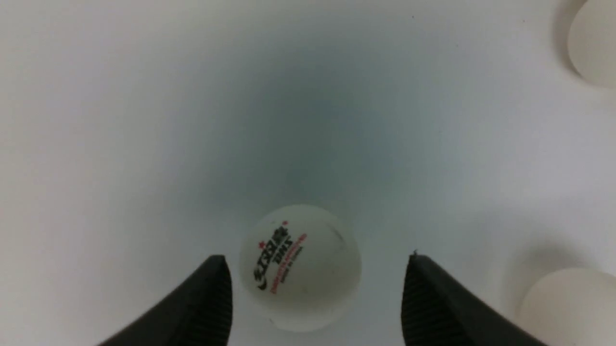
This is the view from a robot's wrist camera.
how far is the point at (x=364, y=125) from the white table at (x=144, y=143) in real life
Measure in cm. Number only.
9.0
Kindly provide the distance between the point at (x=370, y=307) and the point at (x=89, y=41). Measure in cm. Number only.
15.7
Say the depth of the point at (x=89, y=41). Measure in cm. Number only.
17.9
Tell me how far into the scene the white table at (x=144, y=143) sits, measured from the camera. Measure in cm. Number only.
17.4
